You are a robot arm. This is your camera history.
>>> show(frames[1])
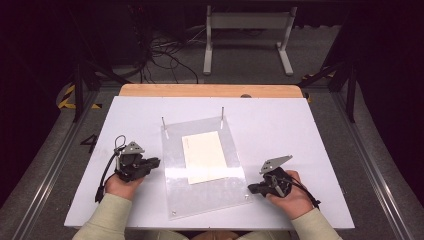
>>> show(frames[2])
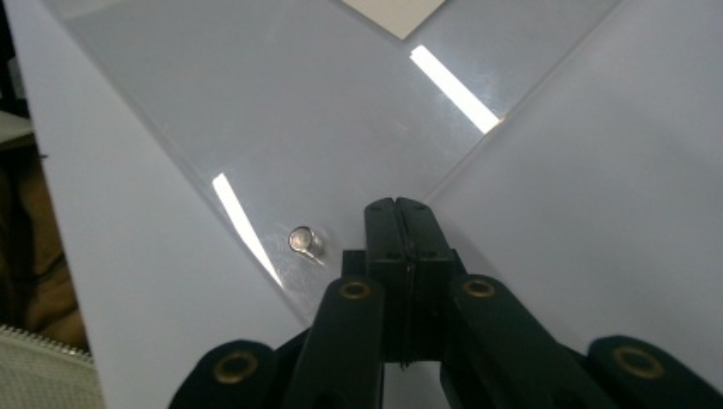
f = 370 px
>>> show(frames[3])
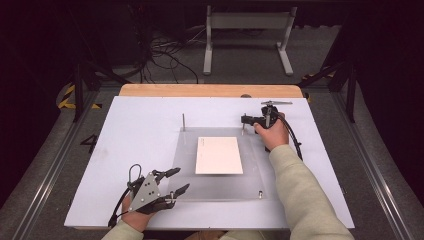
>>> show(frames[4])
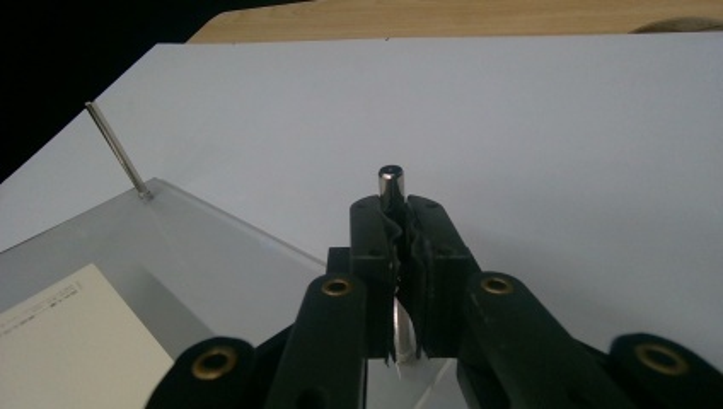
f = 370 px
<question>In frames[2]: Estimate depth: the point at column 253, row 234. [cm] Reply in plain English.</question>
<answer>Close to 12.6 cm.</answer>
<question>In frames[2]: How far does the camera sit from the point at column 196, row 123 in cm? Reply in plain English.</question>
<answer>The camera is 14.7 cm from the point at column 196, row 123.</answer>
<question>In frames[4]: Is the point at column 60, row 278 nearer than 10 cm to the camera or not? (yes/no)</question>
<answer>no</answer>
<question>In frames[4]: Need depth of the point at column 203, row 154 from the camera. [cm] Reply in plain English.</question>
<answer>Around 26.7 cm.</answer>
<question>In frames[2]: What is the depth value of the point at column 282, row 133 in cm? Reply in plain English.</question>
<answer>Depth: 13.7 cm.</answer>
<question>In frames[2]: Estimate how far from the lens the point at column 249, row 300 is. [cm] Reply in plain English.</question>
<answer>11.9 cm, roughly.</answer>
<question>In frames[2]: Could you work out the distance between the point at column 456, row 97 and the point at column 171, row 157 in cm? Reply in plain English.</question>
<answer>Looks like 10.9 cm.</answer>
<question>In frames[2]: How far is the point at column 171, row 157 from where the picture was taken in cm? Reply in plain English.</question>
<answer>Maybe 14.4 cm.</answer>
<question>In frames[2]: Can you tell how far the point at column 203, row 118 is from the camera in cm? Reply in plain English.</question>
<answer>That's 14.7 cm.</answer>
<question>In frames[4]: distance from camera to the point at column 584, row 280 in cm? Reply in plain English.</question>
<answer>It's about 11.8 cm away.</answer>
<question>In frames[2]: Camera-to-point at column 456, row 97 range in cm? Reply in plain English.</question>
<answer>Roughly 12.7 cm.</answer>
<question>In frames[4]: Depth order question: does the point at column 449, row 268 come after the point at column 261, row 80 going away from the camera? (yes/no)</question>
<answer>no</answer>
